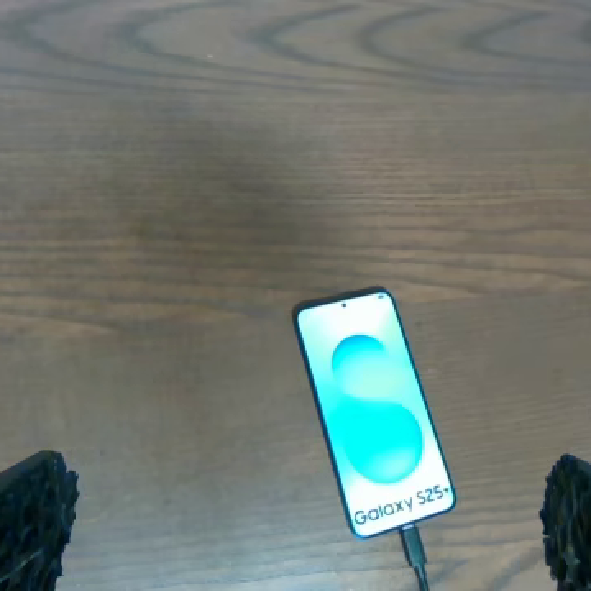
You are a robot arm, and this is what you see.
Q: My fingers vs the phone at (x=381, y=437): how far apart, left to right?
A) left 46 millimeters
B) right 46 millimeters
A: B)
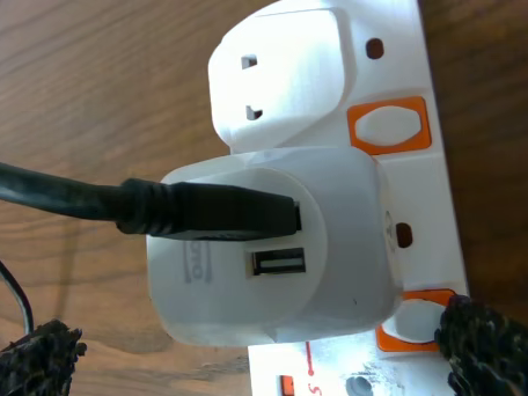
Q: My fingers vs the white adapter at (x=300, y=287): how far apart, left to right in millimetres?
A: Right 13 millimeters.
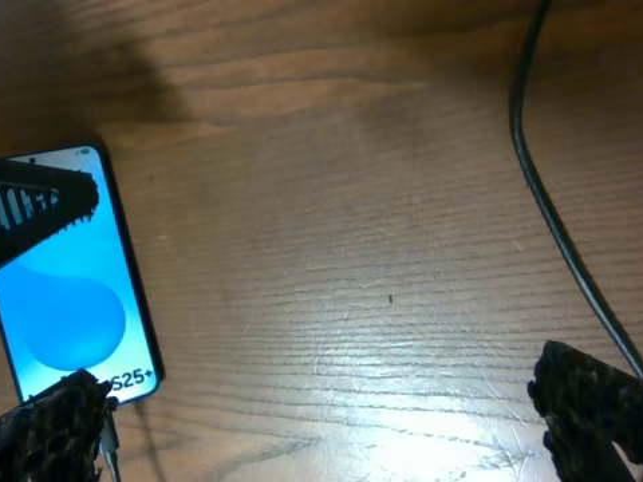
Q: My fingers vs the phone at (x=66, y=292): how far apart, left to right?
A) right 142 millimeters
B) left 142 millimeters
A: B)
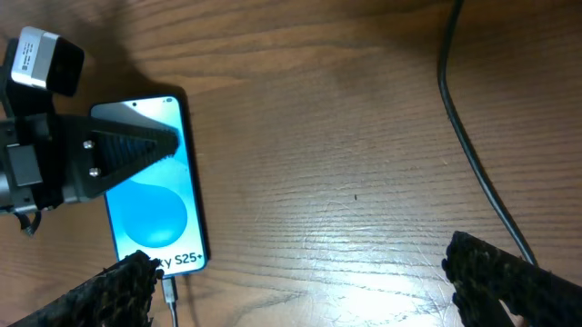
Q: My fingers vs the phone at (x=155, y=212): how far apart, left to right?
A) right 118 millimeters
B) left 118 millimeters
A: B)
